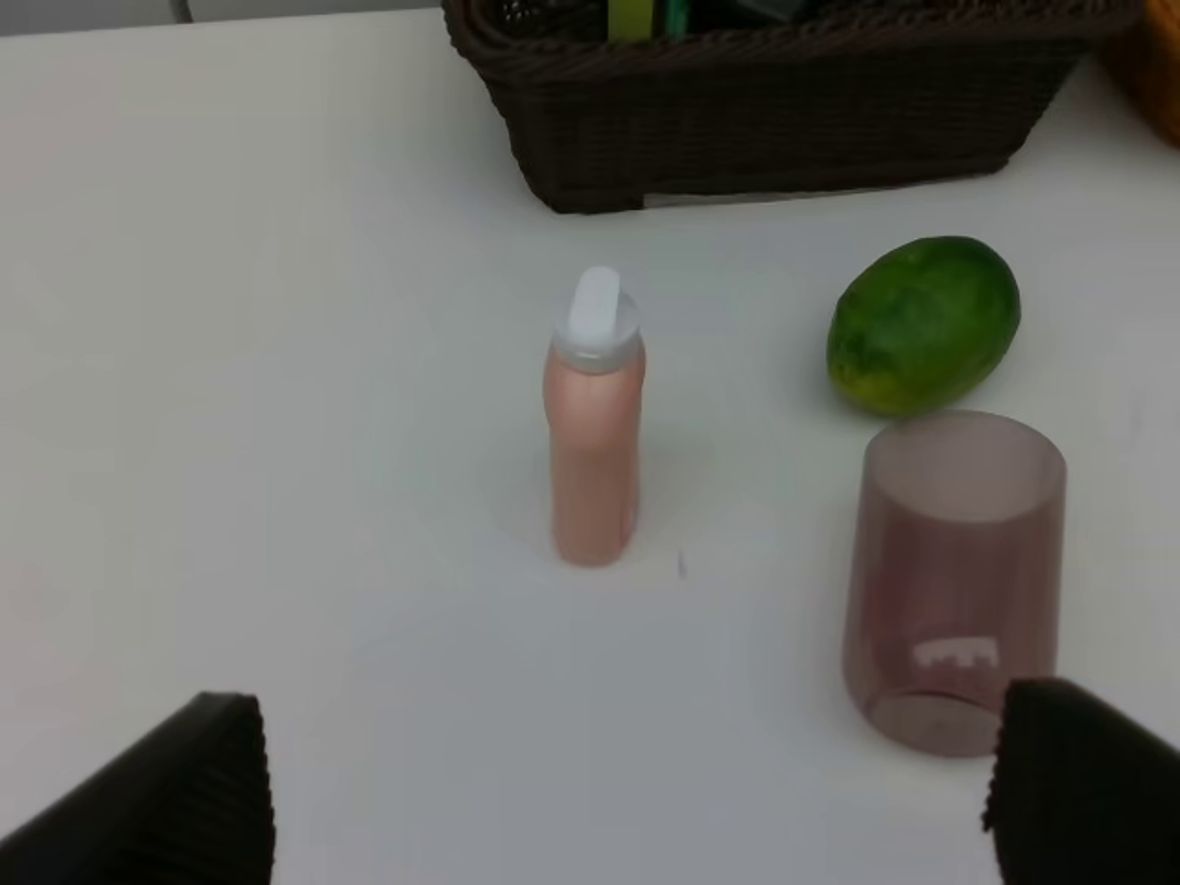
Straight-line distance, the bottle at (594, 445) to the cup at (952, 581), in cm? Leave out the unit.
11.5
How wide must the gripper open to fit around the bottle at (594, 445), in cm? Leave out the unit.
3.0
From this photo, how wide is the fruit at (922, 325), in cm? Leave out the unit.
7.7
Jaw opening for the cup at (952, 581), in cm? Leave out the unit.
6.2
